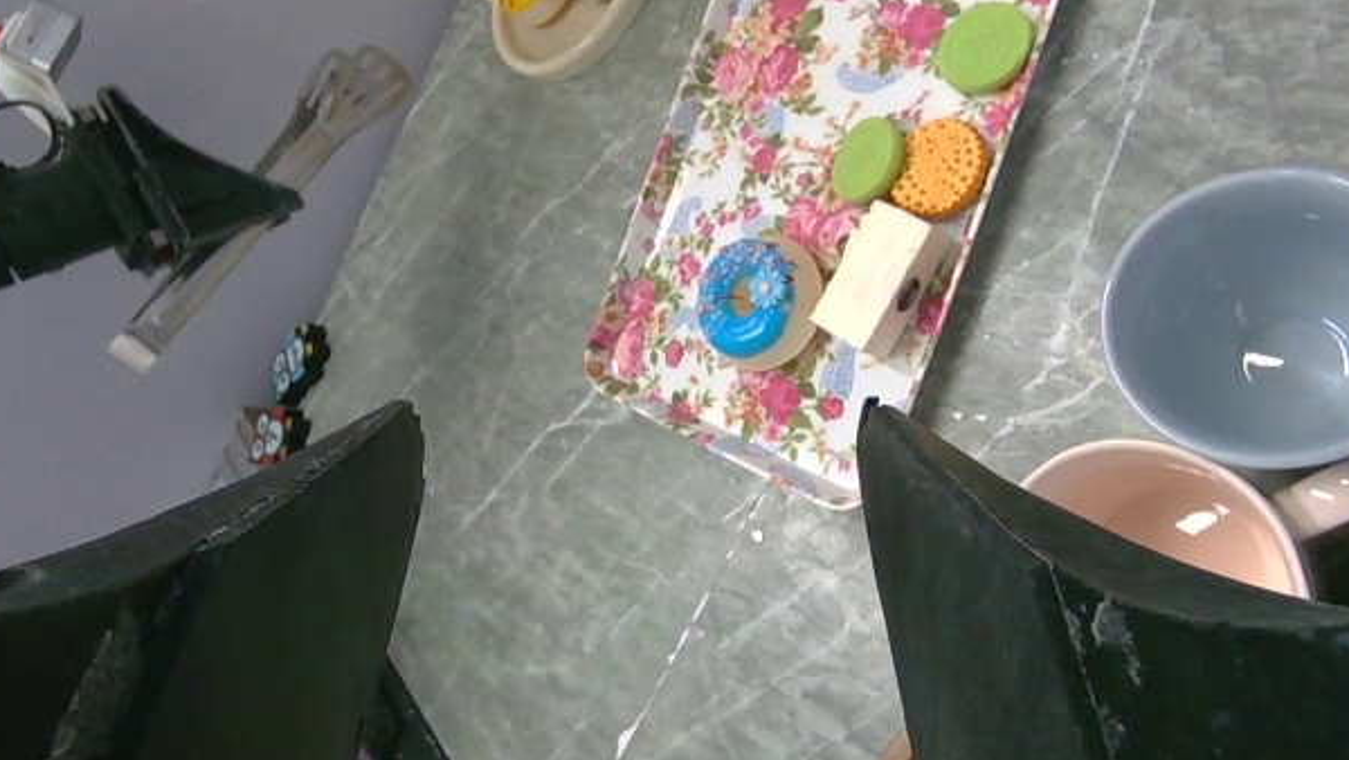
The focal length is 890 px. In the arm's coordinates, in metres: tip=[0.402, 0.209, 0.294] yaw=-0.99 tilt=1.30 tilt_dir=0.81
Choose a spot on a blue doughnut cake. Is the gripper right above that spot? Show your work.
Blue doughnut cake: at (743, 295)
Going straight down, the gripper lands at: (1113, 539)
Gap right in the picture ≈ -0.148 m
Gap up in the picture ≈ 0.127 m
Picture right, in the arm's axes = (cos(yaw), sin(yaw)) = (cos(-0.99), sin(-0.99)) = (0.549, -0.836)
Picture up, in the arm's axes = (-sin(yaw), cos(yaw)) = (0.836, 0.549)
Move = gap right · picture right + gap up · picture up = -0.148 · (0.549, -0.836) + 0.127 · (0.836, 0.549) = (0.025, 0.193) m
Goal = tip + move = (0.402, 0.209) + (0.025, 0.193) = (0.427, 0.402) m
Distance to move = √(0.025² + 0.193²) = 0.195 m
Lined up (within 0.02 m)? 0.195 ≥ 0.02, so no
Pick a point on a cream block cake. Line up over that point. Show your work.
Cream block cake: at (875, 277)
Going straight down, the gripper lands at: (1113, 539)
Gap right in the picture ≈ -0.075 m
Gap up in the picture ≈ 0.119 m
Picture right, in the arm's axes = (cos(yaw), sin(yaw)) = (cos(-0.99), sin(-0.99)) = (0.549, -0.836)
Picture up, in the arm's axes = (-sin(yaw), cos(yaw)) = (0.836, 0.549)
Move = gap right · picture right + gap up · picture up = -0.075 · (0.549, -0.836) + 0.119 · (0.836, 0.549) = (0.058, 0.128) m
Goal = tip + move = (0.402, 0.209) + (0.058, 0.128) = (0.460, 0.337) m
Distance to move = √(0.058² + 0.128²) = 0.141 m
Lined up before the move (within 0.02 m)? 0.141 ≥ 0.02, so no
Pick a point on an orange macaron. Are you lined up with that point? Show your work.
Orange macaron: at (947, 165)
Going straight down, the gripper lands at: (1113, 539)
Gap right in the picture ≈ -0.040 m
Gap up in the picture ≈ 0.170 m
Picture right, in the arm's axes = (cos(yaw), sin(yaw)) = (cos(-0.99), sin(-0.99)) = (0.549, -0.836)
Picture up, in the arm's axes = (-sin(yaw), cos(yaw)) = (0.836, 0.549)
Move = gap right · picture right + gap up · picture up = -0.040 · (0.549, -0.836) + 0.170 · (0.836, 0.549) = (0.120, 0.127) m
Goal = tip + move = (0.402, 0.209) + (0.120, 0.127) = (0.522, 0.336) m
Distance to move = √(0.120² + 0.127²) = 0.175 m
Lined up (within 0.02 m)? 0.175 ≥ 0.02, so no
